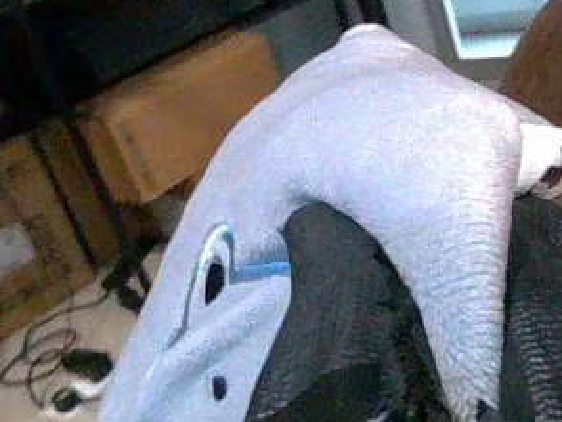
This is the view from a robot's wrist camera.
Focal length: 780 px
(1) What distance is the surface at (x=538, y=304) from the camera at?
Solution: 66 mm
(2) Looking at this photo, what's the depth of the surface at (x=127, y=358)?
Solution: 172 mm
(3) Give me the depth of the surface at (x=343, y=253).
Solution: 79 mm
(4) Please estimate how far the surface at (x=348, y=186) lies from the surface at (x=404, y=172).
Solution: 9 mm
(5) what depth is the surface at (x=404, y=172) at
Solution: 81 mm
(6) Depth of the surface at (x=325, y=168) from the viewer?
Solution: 97 mm
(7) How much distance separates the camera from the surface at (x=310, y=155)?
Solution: 103 mm
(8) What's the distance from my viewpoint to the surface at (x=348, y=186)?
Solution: 89 mm
